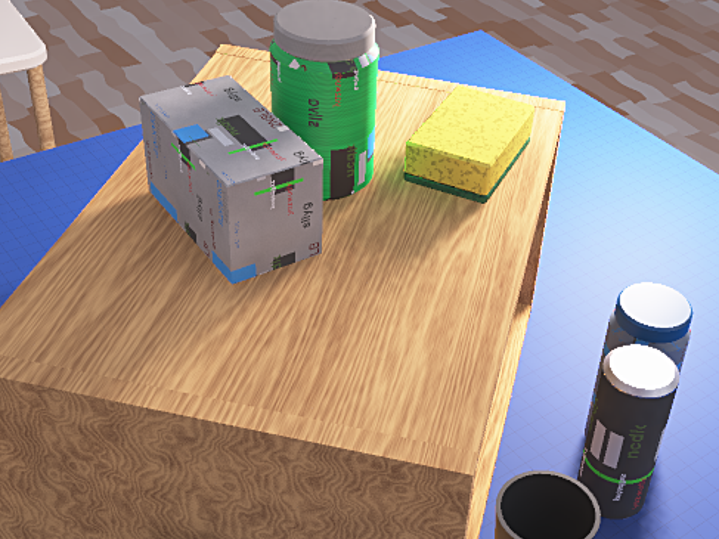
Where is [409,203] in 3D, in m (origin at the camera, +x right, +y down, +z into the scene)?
(0.034, -0.045, 0.751)

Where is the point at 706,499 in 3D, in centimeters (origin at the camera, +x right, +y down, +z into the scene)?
(26.6, 17.7, 82.4)

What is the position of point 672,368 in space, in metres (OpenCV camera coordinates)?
(0.215, 0.068, 0.743)

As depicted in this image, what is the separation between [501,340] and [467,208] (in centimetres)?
13.6

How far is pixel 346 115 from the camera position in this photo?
0.707 m

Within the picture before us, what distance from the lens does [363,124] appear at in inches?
28.38

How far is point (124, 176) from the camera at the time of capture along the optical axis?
30.08 inches

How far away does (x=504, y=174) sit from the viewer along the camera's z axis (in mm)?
775

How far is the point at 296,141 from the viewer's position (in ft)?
2.204

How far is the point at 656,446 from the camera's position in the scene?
2.503 feet

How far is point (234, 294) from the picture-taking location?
666 mm

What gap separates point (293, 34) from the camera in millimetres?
681

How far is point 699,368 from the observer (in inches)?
37.13

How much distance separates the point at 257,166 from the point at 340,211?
0.105 meters
